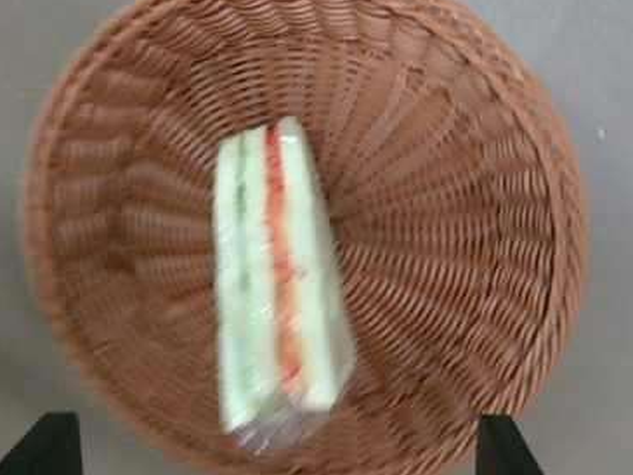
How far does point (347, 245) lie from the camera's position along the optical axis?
0.384 m

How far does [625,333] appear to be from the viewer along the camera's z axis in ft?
1.284

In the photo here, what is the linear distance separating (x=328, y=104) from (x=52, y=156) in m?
0.147

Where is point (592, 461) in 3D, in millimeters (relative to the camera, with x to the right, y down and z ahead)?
(172, 140, 420)

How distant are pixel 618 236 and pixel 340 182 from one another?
0.160m

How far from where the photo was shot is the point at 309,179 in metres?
0.329

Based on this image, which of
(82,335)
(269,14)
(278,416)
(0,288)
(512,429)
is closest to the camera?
(512,429)

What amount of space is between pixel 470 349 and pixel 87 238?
22.8 centimetres

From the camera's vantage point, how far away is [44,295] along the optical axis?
1.225ft

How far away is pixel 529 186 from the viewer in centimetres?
33.4

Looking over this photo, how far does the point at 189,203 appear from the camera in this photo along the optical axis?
1.277 ft

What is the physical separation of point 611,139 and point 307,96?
16.6 centimetres

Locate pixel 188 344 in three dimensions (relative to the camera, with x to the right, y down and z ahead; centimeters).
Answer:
(-7.9, 6.5, 41.9)

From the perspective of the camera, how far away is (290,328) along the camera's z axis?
0.300 meters

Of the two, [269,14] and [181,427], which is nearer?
[269,14]

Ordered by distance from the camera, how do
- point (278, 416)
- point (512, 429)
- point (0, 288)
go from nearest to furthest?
1. point (512, 429)
2. point (278, 416)
3. point (0, 288)

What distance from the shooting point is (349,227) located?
38.0 cm

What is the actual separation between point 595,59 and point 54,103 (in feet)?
0.921

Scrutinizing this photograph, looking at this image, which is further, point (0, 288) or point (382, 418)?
point (0, 288)

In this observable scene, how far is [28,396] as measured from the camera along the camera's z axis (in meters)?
0.462

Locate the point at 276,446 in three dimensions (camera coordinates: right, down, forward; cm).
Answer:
(-2.3, 12.3, 40.4)

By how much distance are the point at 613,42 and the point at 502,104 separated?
0.271ft

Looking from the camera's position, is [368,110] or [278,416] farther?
[368,110]
